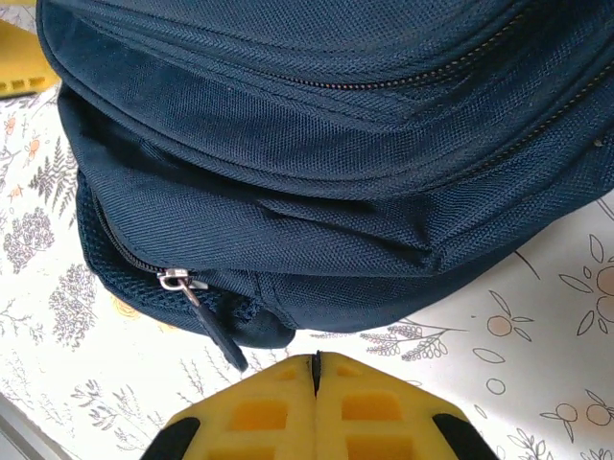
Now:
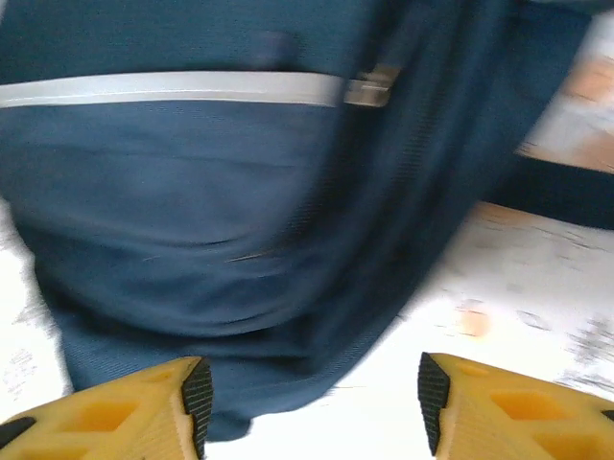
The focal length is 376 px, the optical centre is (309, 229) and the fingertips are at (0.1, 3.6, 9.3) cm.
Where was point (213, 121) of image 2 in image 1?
out of view
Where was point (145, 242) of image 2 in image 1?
[231, 67]
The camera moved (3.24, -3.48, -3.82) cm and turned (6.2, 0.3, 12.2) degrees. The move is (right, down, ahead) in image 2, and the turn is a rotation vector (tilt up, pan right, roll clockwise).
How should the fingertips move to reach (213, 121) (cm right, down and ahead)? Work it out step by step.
Match in image 1: out of view, so can't triangulate
Estimated depth ≈ 13.3 cm
Right of the camera = (x - centre x) · depth / focal length = (213 - 309) · 13.3 / 376 = -3.4 cm
Down from the camera = (y - centre y) · depth / focal length = (121 - 229) · 13.3 / 376 = -3.8 cm
Offset = (right, down, depth) - fingertips = (-3.4, -3.8, 13.3) - (0.1, 3.6, 9.3) = (-3.5, -7.4, 4.0) cm
Between the fingers? no
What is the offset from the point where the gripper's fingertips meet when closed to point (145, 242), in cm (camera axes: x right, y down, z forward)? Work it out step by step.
Match in image 1: (231, 67)
Lens distortion: small
Corrected for the turn = (231, 67) rotated by (-6.2, -0.3, -12.2) degrees = (205, 132)
Parallax in y = 132 - 242 = -110 px
Pixels from centre = 132 - 229 = -97 px
Depth = (focal length · move down - pixels from centre · move ahead) / parallax = (376 · (-3.48) - (-97) · (-3.82)) / (-110) = (-1308.48 - 370.54) / (-110) = -1679.02 / (-110) = 15.3 cm
Right of the camera = (x - centre x) · depth / focal length = (145 - 309) · 15.3 / 376 = -6.7 cm
Down from the camera = (y - centre y) · depth / focal length = (242 - 229) · 15.3 / 376 = 0.5 cm
Offset = (right, down, depth) - fingertips = (-6.7, 0.5, 15.3) - (0.1, 3.6, 9.3) = (-6.8, -3.1, 6.0) cm
Between the fingers? no
